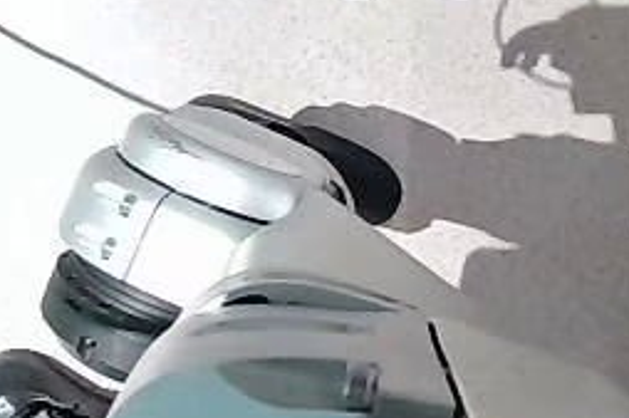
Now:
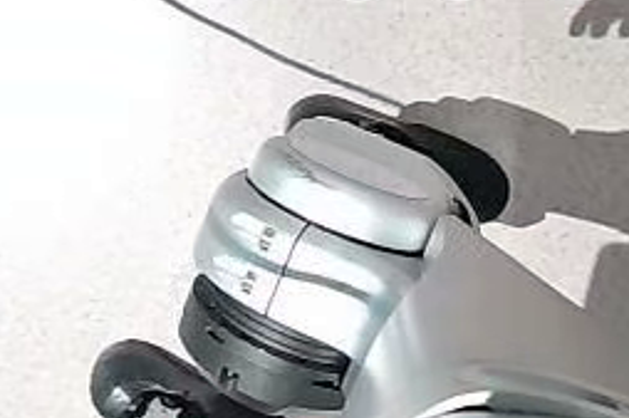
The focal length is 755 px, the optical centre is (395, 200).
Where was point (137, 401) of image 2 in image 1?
[22, 413]
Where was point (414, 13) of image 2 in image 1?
[305, 21]
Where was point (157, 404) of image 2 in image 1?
[44, 417]
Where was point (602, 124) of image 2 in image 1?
[490, 131]
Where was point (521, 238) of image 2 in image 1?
[415, 242]
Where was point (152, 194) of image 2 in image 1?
[32, 200]
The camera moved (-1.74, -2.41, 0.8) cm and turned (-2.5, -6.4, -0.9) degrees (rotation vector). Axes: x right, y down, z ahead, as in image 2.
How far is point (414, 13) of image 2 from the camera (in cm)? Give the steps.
Match in image 1: (305, 21)
Lens distortion: small
Without the rotation = (305, 21) rotated by (2.5, 6.4, 0.9) degrees = (392, -14)
Disparity in y = -14 - 13 = -27 px
Pixels from centre = -14 - 200 = -214 px
Depth = (focal length * move down - pixels from centre * move ahead) / disparity = (755 * (-2.41) - (-214) * 0.8) / (-27) = (-1819.55 - (-171.2)) / (-27) = -1648.35 / (-27) = 61.0 cm
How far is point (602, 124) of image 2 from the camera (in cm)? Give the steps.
Match in image 1: (490, 131)
Lens distortion: small
Without the rotation = (490, 131) rotated by (2.5, 6.4, 0.9) degrees = (579, 98)
Disparity in y = 98 - 124 = -26 px
Pixels from centre = 98 - 200 = -102 px
Depth = (focal length * move down - pixels from centre * move ahead) / disparity = (755 * (-2.41) - (-102) * 0.8) / (-26) = (-1819.55 - (-81.6)) / (-26) = -1737.95 / (-26) = 66.8 cm
